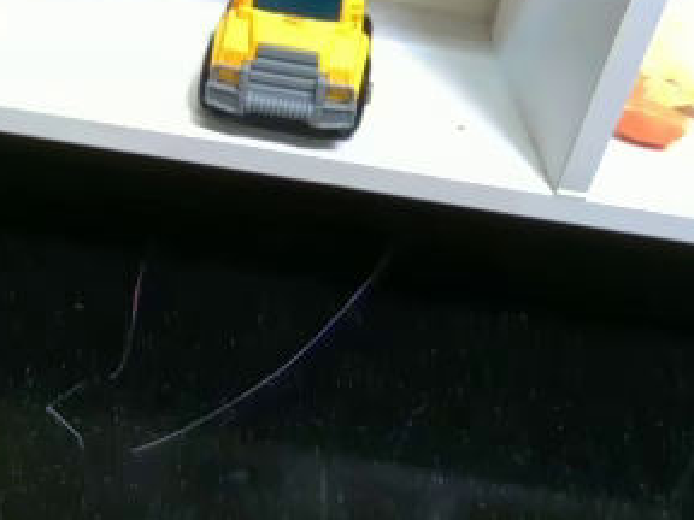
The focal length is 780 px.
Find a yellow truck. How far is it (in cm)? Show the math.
Pixel: (287, 18)
Edges: (230, 1), (369, 30)
Span in the image = sqrt((369 - 230)**2 + (30 - 1)**2) = 142 px
Actual span ~ 5.1 cm
Depth = focal length * actual span / span in the image = 780 * 5.1 / 142 = 28.0 cm
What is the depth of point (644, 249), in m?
0.448
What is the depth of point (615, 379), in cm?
35.4
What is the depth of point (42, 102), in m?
0.295
